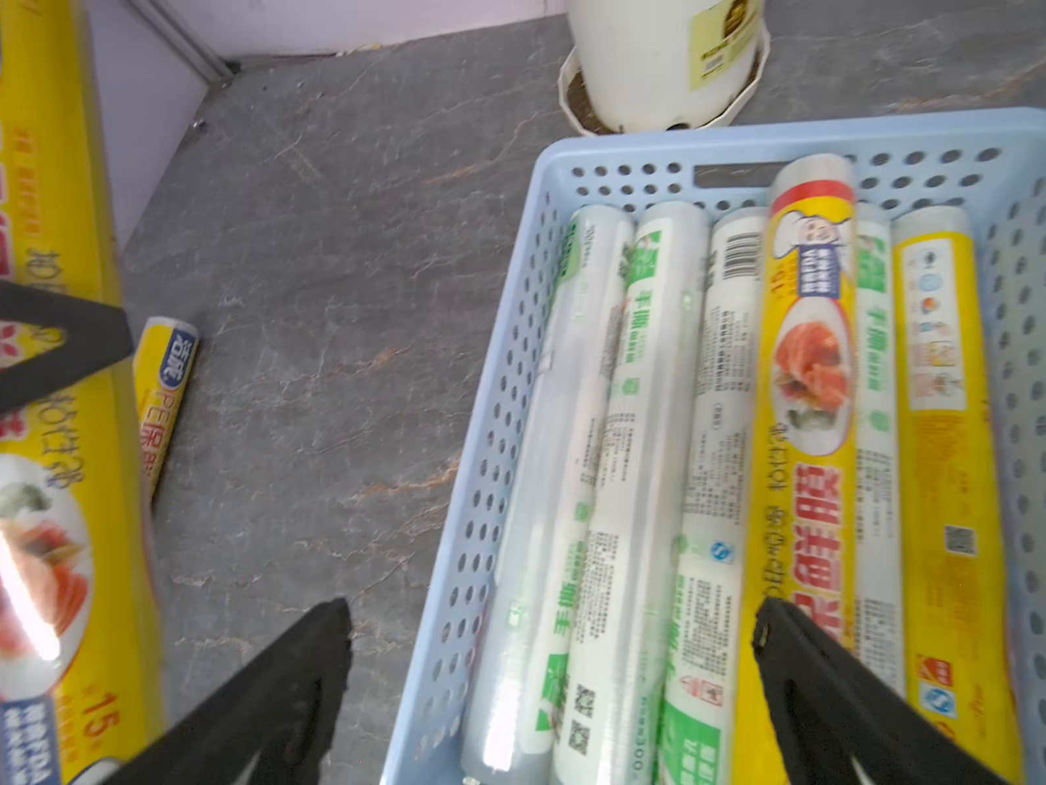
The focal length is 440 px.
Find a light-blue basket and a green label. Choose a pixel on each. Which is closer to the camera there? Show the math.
Light-blue basket: pixel (997, 161), depth ≈ 21.4 cm
Green label: pixel (687, 737), depth ≈ 18.7 cm
Compare the depths: 18.7 < 21.4
Closer: green label
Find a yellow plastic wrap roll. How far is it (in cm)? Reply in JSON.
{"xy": [953, 538], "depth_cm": 19.1}
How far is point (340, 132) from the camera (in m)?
0.485
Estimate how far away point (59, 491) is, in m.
0.125
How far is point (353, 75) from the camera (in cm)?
51.6
